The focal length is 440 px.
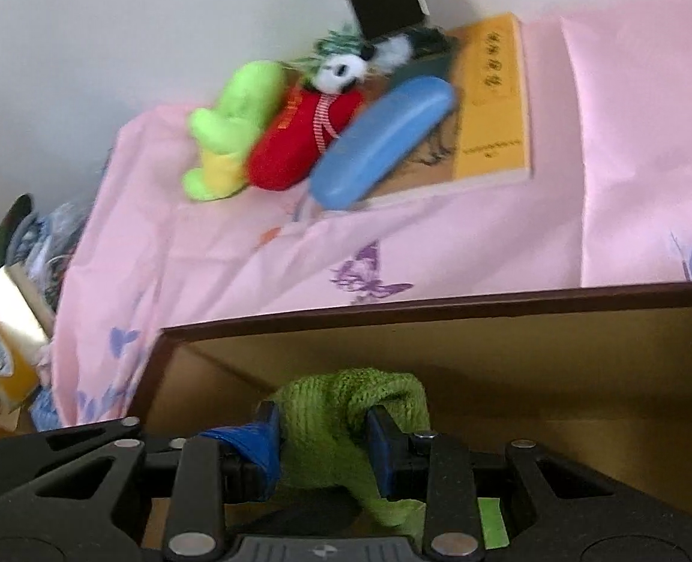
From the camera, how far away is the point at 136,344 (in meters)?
0.46

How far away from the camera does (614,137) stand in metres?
0.25

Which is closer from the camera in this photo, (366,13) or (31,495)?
(31,495)

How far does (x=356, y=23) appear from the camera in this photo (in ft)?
1.26

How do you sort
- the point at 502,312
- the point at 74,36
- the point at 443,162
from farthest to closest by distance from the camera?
the point at 74,36
the point at 443,162
the point at 502,312

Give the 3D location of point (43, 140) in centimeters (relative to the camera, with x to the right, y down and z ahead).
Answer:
(-64.4, -31.6, 77.0)

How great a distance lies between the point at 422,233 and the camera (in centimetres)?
30.1

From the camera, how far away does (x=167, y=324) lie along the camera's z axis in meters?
0.44

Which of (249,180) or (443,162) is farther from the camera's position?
(249,180)

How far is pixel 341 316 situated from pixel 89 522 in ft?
0.38

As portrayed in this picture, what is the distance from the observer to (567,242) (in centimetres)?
23.1

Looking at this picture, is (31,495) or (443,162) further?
(443,162)

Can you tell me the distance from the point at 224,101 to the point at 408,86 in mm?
221

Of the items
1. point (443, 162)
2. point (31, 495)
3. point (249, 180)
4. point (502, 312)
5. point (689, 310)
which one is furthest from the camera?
point (249, 180)

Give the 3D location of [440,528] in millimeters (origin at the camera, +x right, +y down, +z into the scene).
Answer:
(15, 37, 59)

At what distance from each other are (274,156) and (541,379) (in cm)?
35.4

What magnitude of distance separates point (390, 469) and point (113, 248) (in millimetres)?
576

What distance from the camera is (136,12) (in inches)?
18.93

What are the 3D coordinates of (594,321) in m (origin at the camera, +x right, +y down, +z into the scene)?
(0.073, 0.011, 0.117)

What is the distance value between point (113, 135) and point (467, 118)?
66.6 centimetres

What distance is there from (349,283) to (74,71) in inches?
25.31

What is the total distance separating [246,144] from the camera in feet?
1.51

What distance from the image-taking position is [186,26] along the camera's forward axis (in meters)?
0.49
